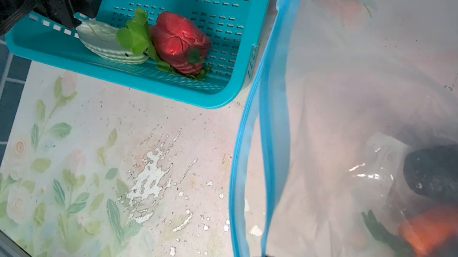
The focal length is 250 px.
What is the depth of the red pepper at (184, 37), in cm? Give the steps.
Actual span ≈ 5.5 cm
Edge pixels: (166, 61), (194, 24)
Span in pixels = sqrt((194 - 166)^2 + (61 - 24)^2) = 46 px
Depth = focal length * actual span / span in pixels = 250 * 5.5 / 46 = 29.9 cm
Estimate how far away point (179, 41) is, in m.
0.30
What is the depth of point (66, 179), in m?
0.42
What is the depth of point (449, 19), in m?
0.27
